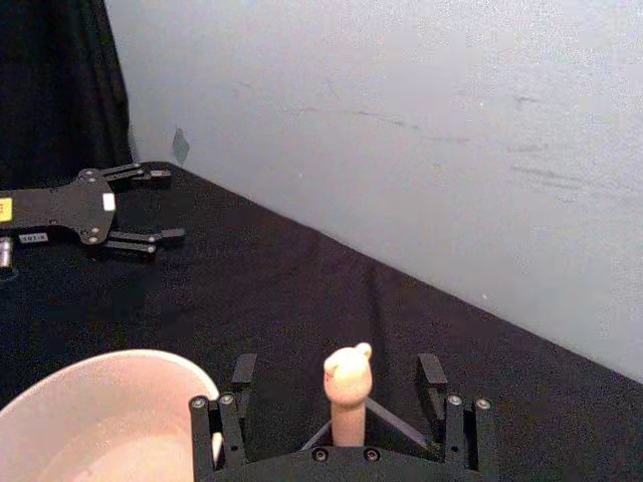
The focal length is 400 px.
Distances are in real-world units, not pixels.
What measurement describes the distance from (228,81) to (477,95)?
39.5cm

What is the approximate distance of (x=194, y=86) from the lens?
681 mm

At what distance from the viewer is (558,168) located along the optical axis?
34.5cm

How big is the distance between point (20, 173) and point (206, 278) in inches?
24.17

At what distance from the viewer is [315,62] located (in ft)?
1.593

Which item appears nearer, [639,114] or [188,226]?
[639,114]

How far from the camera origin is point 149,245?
32.2 cm

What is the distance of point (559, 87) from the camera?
0.323 metres

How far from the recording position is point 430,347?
15.00 inches

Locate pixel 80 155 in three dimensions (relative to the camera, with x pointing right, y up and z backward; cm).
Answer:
(-53.5, 19.4, -88.2)

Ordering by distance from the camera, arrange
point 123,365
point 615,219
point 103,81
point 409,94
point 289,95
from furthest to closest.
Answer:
point 103,81 > point 289,95 > point 409,94 > point 615,219 > point 123,365

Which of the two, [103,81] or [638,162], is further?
[103,81]

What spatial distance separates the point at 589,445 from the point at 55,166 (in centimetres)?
100.3

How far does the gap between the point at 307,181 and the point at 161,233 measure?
0.279m

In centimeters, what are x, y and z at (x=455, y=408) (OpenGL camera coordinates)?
(4.6, -5.7, -13.4)

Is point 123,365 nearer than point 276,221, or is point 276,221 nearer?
point 123,365

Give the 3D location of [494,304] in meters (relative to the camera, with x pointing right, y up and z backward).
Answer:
(0.194, -0.070, -0.435)

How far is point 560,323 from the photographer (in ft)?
1.289

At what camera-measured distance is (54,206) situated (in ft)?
1.040

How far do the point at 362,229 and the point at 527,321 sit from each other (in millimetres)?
224

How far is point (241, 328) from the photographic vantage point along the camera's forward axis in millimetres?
400

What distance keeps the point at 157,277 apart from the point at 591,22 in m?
0.484

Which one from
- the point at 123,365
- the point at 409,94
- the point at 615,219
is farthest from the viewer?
the point at 409,94
